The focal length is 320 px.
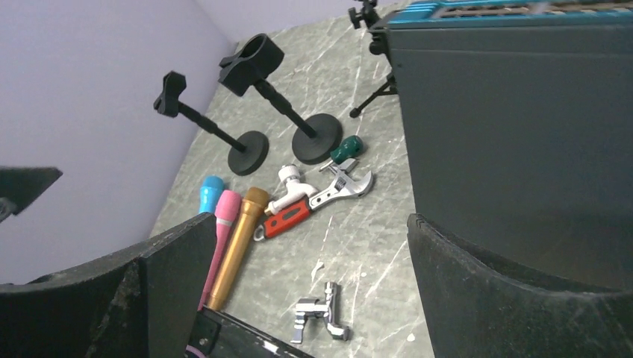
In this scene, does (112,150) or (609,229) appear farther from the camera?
(112,150)

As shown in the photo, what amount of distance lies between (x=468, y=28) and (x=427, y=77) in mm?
47

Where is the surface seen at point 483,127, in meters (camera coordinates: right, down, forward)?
(0.127, -0.040, 0.254)

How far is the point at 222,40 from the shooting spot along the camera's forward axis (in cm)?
99.4

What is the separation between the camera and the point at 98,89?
2.408 feet

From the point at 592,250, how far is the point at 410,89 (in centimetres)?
20.1

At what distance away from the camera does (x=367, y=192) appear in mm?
541

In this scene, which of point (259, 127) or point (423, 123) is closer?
point (423, 123)

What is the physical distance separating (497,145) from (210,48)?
3.026ft

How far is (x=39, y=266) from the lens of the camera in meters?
0.67

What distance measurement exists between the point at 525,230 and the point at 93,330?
0.33m

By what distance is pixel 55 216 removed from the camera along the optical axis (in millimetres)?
687

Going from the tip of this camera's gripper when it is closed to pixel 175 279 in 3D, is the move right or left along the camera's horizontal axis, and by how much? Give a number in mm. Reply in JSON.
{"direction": "left", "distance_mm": 44}

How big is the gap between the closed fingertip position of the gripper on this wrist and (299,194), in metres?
0.44

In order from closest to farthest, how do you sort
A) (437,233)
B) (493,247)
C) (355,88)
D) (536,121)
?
(437,233) → (536,121) → (493,247) → (355,88)

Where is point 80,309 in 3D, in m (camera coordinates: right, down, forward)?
(-0.052, 0.028, 0.068)

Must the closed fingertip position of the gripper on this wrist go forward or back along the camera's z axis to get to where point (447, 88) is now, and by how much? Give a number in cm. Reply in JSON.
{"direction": "forward", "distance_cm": 10.1}

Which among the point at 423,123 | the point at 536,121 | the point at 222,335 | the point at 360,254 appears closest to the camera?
the point at 536,121

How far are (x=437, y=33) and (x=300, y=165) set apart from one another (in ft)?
1.45

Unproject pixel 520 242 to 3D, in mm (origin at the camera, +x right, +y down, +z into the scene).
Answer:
(192, 62, 311)

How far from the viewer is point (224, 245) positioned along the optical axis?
645 millimetres

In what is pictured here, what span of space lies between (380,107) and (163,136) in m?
0.60

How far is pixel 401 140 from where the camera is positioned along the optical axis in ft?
1.80

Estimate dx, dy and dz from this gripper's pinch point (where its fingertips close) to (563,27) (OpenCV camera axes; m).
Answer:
(0.141, -0.103, 0.030)

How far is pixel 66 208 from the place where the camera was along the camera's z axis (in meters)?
0.70

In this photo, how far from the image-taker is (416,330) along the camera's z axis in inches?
16.52

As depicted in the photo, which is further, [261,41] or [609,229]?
[261,41]
